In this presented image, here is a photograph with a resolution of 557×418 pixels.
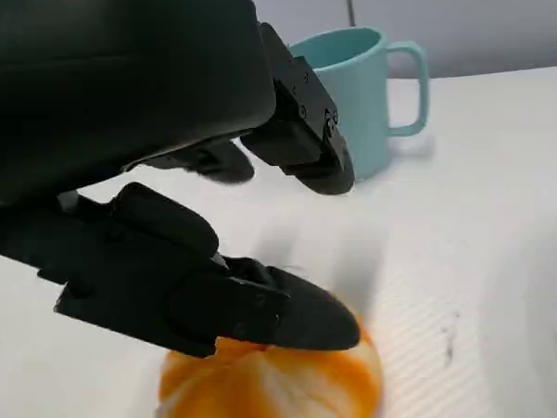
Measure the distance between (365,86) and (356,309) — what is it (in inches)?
5.62

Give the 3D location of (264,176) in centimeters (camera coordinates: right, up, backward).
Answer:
(-1.3, 3.0, -33.8)

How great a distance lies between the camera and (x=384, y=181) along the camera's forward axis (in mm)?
287

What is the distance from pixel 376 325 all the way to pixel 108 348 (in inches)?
6.55

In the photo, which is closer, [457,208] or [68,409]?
[68,409]

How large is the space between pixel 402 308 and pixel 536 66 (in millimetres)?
334

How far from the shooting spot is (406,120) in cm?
34.3

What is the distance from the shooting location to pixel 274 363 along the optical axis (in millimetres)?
143

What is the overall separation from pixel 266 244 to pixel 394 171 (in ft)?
0.392

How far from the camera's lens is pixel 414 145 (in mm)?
314

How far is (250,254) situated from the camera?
263mm

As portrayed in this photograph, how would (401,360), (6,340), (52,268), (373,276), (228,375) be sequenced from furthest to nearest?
(6,340) → (373,276) → (401,360) → (228,375) → (52,268)

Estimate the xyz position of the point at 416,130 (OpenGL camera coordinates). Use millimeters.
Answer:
(103, 59, -273)

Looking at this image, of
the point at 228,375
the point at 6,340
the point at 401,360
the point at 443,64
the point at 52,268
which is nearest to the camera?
the point at 52,268

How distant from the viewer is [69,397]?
209 mm

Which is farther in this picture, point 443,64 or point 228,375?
point 443,64

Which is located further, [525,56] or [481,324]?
[525,56]

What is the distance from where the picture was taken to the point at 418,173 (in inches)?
11.16

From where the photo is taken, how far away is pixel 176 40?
0.065m

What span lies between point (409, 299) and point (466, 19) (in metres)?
0.315

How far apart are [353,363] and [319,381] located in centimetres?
1.7

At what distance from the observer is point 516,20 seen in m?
0.353

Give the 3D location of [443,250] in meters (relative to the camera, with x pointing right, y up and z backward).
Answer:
(0.100, -0.026, -0.221)
